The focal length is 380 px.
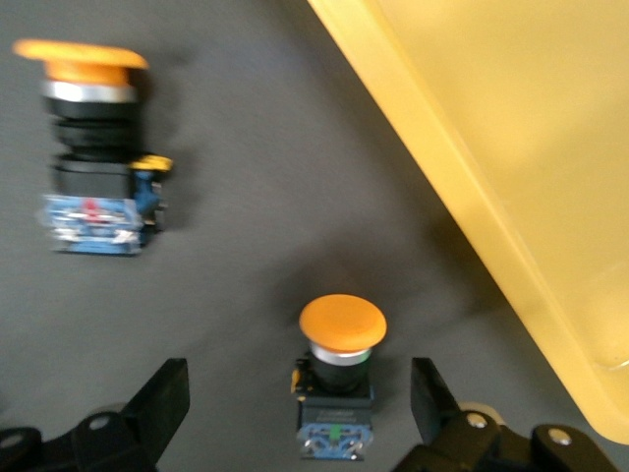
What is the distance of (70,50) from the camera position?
0.124 metres

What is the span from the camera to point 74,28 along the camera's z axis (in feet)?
0.490

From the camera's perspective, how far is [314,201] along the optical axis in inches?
6.83

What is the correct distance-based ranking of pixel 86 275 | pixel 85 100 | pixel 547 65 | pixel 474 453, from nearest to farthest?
pixel 474 453, pixel 85 100, pixel 547 65, pixel 86 275

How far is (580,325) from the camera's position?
19.7 cm

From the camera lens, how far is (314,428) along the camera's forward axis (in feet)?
0.571

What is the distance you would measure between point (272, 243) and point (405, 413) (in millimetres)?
125

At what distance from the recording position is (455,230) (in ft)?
0.591

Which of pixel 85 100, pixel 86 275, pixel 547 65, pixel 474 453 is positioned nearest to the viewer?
pixel 474 453

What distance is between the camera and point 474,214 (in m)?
0.157

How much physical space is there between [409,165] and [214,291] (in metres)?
0.110

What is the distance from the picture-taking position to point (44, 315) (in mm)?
187

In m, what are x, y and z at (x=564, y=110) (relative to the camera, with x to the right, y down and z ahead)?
(0.108, -0.055, 0.164)

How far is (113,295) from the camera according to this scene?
0.185m

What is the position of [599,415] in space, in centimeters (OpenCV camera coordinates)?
(14.1, 8.9, 18.9)

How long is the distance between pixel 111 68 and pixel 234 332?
0.128m

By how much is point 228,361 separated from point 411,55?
0.169 m

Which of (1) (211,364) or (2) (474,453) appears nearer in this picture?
(2) (474,453)

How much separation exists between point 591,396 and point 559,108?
0.457 ft

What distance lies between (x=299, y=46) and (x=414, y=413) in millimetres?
151

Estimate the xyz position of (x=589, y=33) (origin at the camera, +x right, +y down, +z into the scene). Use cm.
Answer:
(11.2, -8.3, 15.5)

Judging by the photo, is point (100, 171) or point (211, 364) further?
point (211, 364)

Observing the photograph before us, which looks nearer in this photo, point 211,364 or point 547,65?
point 547,65
